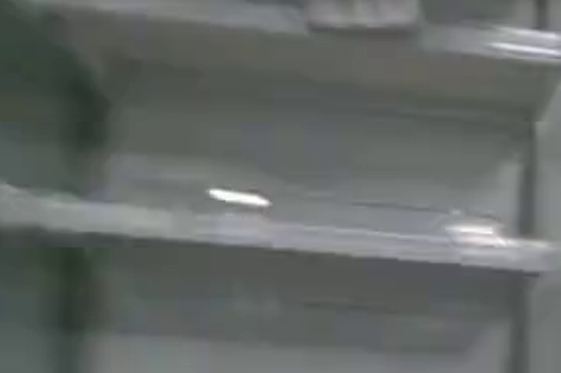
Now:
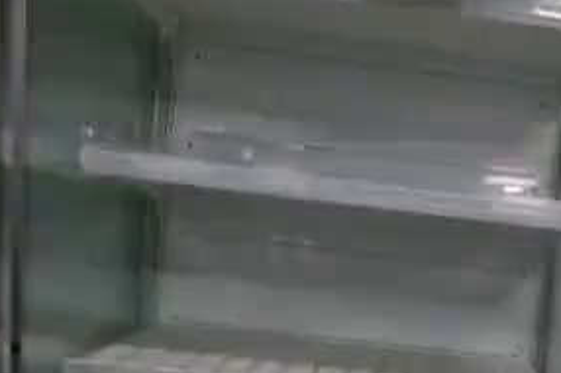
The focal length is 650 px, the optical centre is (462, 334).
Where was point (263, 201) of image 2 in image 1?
[209, 251]
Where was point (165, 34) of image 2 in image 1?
[98, 76]
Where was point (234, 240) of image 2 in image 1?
[177, 295]
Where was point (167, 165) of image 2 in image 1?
[96, 215]
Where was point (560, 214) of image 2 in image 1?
[530, 254]
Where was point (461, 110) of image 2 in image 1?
[419, 151]
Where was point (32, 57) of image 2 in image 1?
out of view
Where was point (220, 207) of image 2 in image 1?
[161, 259]
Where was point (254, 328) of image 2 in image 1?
out of view
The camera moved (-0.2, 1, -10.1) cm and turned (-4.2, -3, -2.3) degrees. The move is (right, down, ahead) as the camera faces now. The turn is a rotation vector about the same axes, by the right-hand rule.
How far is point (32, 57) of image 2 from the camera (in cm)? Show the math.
Match in image 1: out of view, so can't triangulate
Depth ≈ 100.3 cm
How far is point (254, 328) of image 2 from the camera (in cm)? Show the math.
Match in image 1: out of view, so can't triangulate
Depth ≈ 151.5 cm
